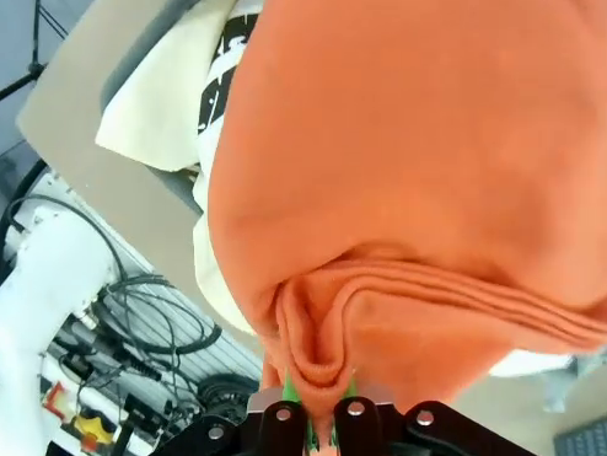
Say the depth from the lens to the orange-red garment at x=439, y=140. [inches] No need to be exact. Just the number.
6
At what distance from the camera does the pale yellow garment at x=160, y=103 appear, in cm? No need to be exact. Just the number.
21
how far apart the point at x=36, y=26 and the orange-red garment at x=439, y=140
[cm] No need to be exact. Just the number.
131
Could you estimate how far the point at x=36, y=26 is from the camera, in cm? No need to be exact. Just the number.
102
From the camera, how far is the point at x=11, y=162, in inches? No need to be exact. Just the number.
64
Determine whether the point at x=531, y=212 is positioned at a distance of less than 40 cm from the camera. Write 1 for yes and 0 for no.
1
